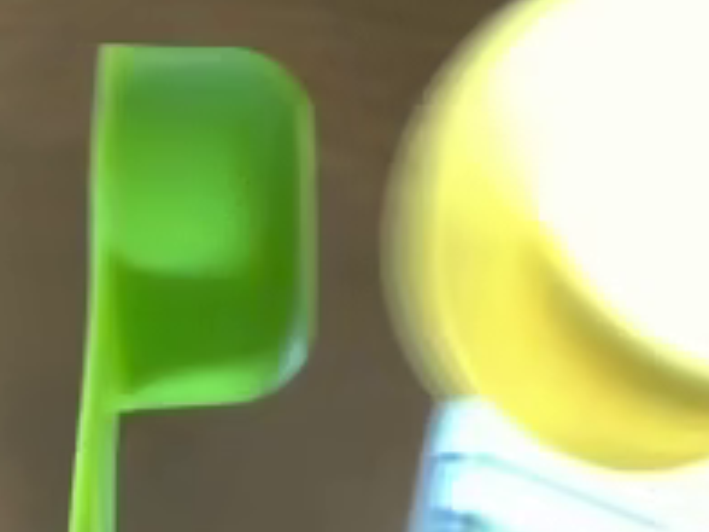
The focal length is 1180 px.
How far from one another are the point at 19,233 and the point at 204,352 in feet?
1.56

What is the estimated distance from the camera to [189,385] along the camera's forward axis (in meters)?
0.13

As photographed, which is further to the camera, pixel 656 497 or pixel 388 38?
pixel 388 38

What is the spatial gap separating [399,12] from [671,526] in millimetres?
204

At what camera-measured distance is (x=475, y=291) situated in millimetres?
318

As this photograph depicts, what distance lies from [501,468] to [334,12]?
0.19 m

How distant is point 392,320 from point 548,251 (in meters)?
0.10

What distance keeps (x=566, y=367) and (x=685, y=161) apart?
0.06m

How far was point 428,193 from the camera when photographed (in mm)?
317

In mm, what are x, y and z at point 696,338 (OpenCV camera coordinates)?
(80, 18, 313)

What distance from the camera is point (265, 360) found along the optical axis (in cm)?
12.8

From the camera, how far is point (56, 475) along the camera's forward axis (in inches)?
20.90

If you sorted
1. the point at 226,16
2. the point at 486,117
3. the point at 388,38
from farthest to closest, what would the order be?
the point at 226,16
the point at 388,38
the point at 486,117

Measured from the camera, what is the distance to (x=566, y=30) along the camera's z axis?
304 mm

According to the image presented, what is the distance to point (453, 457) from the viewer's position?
374 mm

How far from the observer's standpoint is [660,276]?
0.32m

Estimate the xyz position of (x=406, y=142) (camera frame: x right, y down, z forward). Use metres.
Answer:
(0.016, -0.043, 0.430)

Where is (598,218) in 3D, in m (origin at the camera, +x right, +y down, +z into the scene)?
(0.060, -0.012, 0.329)

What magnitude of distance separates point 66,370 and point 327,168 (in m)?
0.17

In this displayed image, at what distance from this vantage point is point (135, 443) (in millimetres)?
498

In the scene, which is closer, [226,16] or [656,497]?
[656,497]

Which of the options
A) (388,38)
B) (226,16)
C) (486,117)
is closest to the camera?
(486,117)
